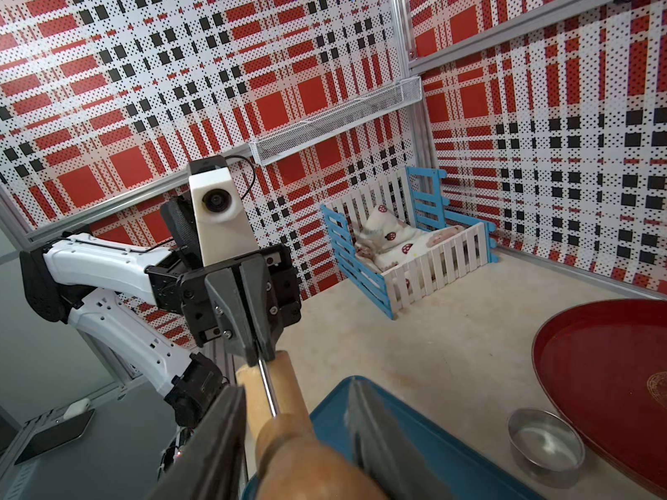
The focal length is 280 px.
Straight-line distance, gripper fingertips to the wooden handle at 281,370?
Answer: 10.9 cm
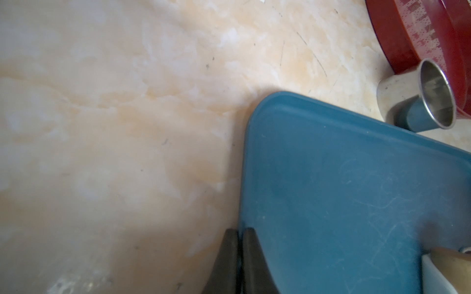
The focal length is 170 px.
Straight-line distance, gripper fingertips to the blue tray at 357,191?
Answer: 10.7 cm
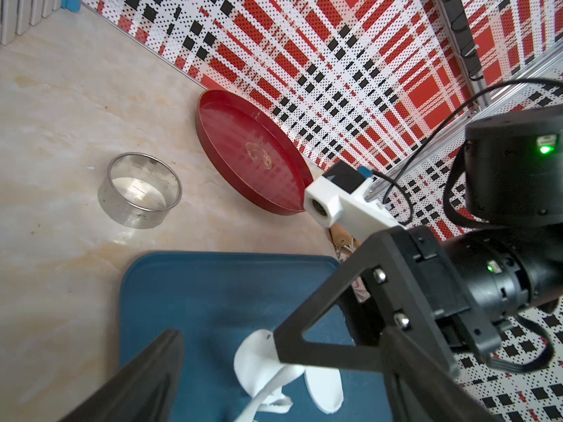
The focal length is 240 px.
Straight-line distance, gripper fingertips to the blue tray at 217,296?
Answer: 17.5 cm
